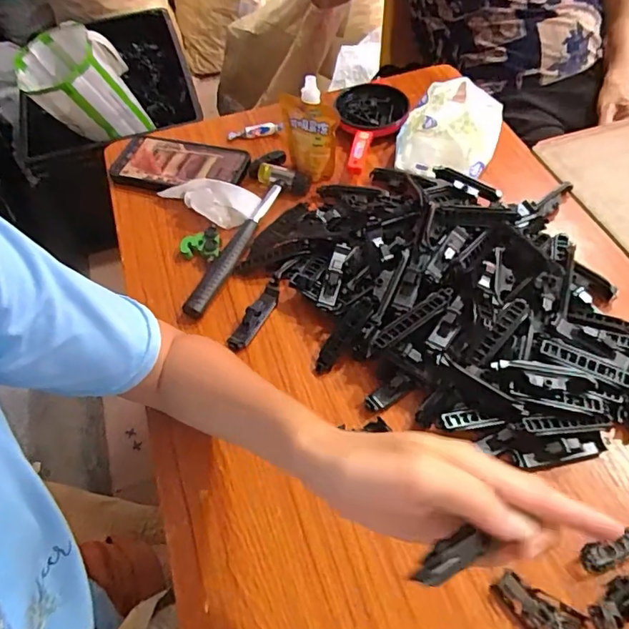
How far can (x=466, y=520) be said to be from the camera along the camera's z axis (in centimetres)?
23.3

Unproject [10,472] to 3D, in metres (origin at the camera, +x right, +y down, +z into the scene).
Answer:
(-0.172, 0.090, 0.292)

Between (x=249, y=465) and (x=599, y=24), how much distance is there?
2.834 ft

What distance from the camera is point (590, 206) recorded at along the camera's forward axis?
57.8 centimetres

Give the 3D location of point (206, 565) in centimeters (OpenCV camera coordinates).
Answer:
(-8.0, 18.6, 38.2)

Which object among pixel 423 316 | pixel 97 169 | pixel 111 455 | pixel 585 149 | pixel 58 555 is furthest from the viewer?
pixel 97 169

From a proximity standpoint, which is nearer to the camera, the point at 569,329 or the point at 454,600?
the point at 454,600

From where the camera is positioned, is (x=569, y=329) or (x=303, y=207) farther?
(x=303, y=207)

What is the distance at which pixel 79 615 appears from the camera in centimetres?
37.6

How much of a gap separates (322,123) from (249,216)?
129 mm

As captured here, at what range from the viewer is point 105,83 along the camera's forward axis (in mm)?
1124

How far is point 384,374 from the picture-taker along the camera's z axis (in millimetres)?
472

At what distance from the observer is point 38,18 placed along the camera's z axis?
1838 mm

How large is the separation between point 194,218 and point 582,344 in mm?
422

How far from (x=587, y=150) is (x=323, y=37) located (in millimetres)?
913

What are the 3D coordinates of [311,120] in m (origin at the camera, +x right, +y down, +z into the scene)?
(-0.003, -0.213, 0.567)

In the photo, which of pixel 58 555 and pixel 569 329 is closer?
pixel 58 555

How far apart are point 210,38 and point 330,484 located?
1917mm

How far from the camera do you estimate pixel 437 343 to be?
442 millimetres

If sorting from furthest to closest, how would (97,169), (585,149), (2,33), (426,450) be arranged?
1. (2,33)
2. (97,169)
3. (585,149)
4. (426,450)

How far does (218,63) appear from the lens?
1.88 meters

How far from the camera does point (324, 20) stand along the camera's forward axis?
4.187 ft

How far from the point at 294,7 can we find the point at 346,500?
4.438 ft
